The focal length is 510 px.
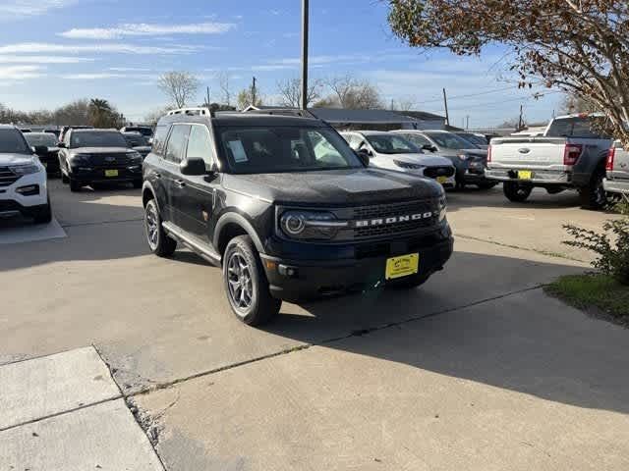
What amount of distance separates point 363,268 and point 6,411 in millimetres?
2418

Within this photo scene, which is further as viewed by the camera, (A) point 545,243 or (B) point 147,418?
(A) point 545,243

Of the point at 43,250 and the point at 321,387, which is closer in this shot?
the point at 321,387

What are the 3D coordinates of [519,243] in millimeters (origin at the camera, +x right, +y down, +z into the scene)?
(2839, 116, 7004)

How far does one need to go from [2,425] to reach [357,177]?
9.98 feet

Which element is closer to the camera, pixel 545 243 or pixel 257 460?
pixel 257 460

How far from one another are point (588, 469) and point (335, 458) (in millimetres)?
1216

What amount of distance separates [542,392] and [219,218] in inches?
109

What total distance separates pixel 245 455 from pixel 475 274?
3.76 meters

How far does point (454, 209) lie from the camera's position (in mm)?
10141

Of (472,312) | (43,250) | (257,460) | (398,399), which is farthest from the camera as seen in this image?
(43,250)

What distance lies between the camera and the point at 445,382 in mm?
3275

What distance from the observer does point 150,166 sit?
6281mm

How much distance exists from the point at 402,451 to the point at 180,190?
11.9 ft

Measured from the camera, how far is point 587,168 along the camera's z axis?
9445 millimetres

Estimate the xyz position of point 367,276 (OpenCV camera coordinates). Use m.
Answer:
(0.39, 0.30, 3.71)

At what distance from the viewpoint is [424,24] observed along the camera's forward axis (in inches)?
178

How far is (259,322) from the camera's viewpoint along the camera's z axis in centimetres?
407

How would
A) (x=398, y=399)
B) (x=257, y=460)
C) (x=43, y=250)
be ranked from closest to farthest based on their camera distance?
(x=257, y=460)
(x=398, y=399)
(x=43, y=250)

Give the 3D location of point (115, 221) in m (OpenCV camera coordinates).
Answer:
(-3.59, -0.26, 9.12)

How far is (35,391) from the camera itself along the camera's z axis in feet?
10.6

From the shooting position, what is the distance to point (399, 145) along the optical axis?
11.9 m

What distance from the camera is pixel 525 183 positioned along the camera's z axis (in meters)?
10.1
